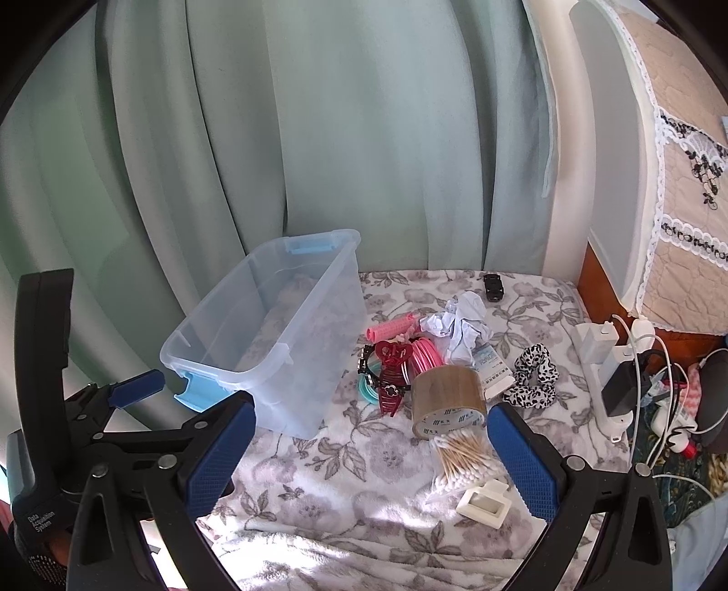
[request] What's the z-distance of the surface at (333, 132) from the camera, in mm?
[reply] About 370 mm
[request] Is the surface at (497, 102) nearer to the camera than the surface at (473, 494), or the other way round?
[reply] The surface at (473, 494)
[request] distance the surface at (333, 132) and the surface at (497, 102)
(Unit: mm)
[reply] About 261 mm
